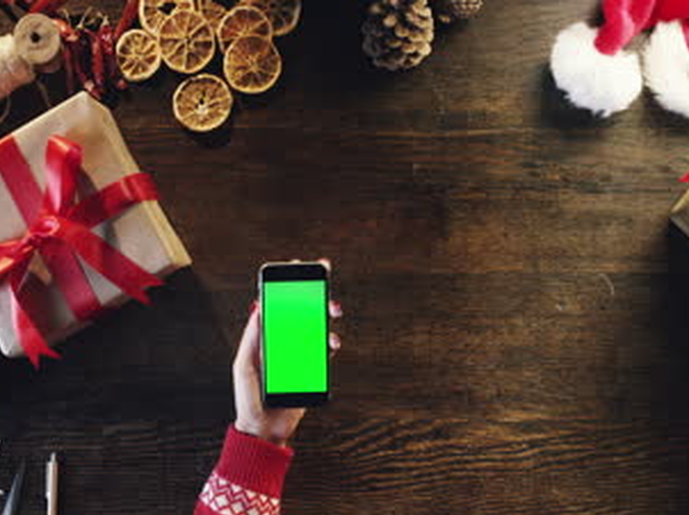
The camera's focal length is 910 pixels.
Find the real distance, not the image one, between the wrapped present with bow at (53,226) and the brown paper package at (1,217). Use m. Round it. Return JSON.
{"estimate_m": 0.07}
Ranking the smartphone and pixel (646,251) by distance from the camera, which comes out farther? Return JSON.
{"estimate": "pixel (646,251)"}
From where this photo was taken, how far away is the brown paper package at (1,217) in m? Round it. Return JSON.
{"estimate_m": 0.92}
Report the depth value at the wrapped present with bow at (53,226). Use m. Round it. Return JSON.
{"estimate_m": 0.89}
